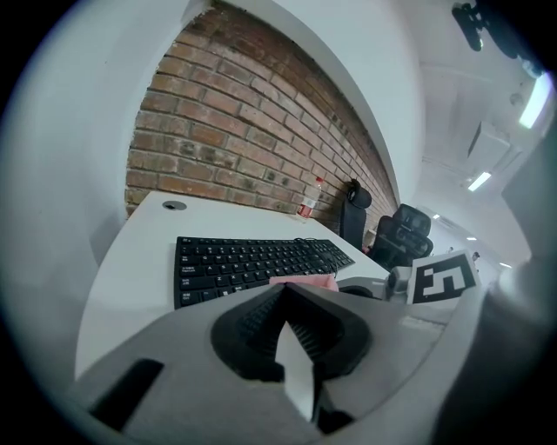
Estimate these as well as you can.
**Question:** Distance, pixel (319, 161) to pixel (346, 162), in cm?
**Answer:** About 26.2 centimetres

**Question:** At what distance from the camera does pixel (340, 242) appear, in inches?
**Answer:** About 23.4 inches

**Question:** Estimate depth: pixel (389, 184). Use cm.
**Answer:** About 144.8 centimetres

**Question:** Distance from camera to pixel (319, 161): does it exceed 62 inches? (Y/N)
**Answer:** N

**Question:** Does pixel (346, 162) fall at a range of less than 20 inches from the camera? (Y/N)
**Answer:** N

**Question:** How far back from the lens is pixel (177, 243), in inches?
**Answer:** About 6.6 inches

